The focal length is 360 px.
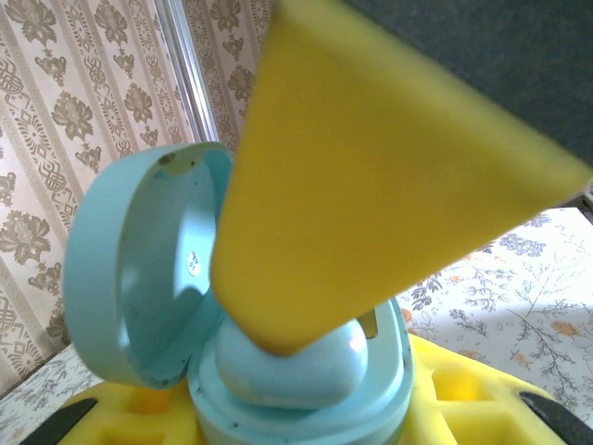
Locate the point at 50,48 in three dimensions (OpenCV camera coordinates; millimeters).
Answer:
(-361, -253, 518)

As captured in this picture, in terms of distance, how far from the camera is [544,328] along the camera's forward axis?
0.367 meters

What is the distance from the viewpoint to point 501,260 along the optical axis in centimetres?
49.3

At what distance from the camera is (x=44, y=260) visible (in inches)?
19.56

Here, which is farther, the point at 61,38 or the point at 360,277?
the point at 61,38

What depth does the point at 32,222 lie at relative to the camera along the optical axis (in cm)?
48.6

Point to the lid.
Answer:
[130, 269]

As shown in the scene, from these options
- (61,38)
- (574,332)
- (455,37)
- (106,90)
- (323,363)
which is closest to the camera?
(455,37)

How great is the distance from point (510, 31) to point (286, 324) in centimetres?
3.9

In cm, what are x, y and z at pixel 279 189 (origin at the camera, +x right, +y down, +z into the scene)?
(-0.2, -0.4, 3.9)

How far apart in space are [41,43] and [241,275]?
0.641 meters

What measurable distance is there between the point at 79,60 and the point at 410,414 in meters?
0.679

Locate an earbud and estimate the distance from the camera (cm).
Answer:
(316, 365), 5.3 cm

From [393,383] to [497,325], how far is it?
386mm

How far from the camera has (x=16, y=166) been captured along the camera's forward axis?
1.542 feet

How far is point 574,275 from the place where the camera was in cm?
43.2

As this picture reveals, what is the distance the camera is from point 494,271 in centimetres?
47.4

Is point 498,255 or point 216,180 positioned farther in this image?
point 498,255

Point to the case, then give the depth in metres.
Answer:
[394,371], 0.062 metres

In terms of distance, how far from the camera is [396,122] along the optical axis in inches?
1.30
